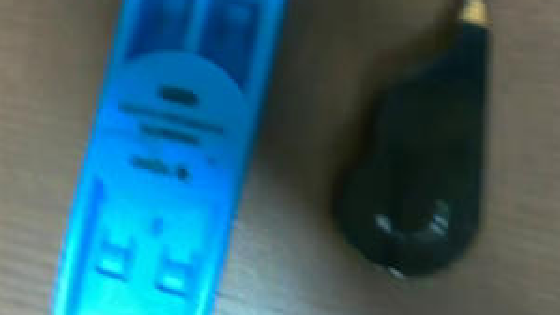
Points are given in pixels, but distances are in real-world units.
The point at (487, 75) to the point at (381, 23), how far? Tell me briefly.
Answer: approx 4.0 cm
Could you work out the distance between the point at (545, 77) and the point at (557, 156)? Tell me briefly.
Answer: That's roughly 2.7 cm.
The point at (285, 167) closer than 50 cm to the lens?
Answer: Yes.
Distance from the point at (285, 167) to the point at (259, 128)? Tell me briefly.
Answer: ~1.7 cm
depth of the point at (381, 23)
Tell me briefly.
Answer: About 22.6 cm.
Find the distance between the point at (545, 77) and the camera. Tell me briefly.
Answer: Close to 22.8 cm.
